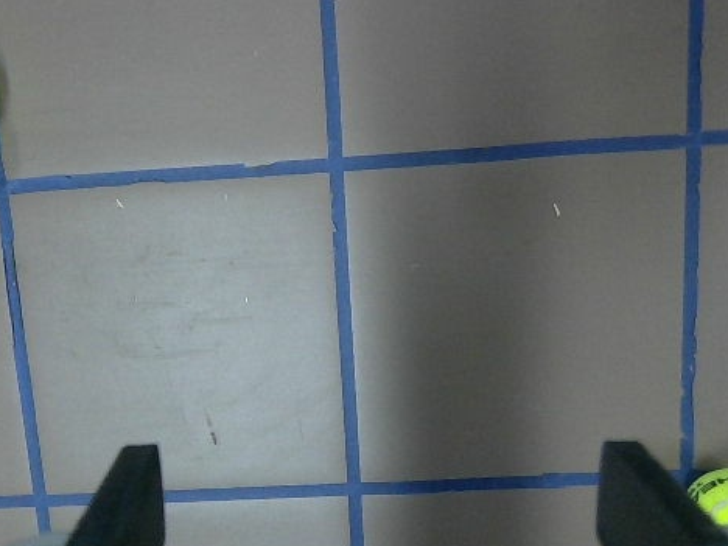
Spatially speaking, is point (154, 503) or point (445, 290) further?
point (445, 290)

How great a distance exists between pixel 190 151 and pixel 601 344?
318mm

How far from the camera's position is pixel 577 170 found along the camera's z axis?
50.5 cm

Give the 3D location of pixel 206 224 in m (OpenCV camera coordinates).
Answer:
(-0.112, -0.034, 0.507)

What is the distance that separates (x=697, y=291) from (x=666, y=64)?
0.511ft

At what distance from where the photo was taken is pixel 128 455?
0.13 metres

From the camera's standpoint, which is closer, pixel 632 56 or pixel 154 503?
pixel 154 503

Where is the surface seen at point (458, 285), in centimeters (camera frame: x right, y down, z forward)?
(6.6, 0.9, 51.1)

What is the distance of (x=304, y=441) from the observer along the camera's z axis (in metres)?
0.52

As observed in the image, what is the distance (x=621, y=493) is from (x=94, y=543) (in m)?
0.09

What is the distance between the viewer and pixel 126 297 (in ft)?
1.68

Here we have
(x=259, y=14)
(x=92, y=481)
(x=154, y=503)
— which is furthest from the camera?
(x=92, y=481)

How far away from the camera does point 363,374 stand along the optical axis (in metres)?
0.52

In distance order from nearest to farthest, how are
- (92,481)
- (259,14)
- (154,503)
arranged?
(154,503) → (259,14) → (92,481)

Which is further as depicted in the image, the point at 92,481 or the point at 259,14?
the point at 92,481

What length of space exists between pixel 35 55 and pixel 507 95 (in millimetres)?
329

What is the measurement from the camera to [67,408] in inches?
20.47

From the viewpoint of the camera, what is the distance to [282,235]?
508mm

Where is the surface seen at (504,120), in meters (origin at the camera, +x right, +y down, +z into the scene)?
(0.096, -0.104, 0.501)

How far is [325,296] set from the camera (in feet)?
1.68

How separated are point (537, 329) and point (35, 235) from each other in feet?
1.20

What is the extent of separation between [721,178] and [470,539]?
30.7cm

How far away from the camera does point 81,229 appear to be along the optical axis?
50.7 cm
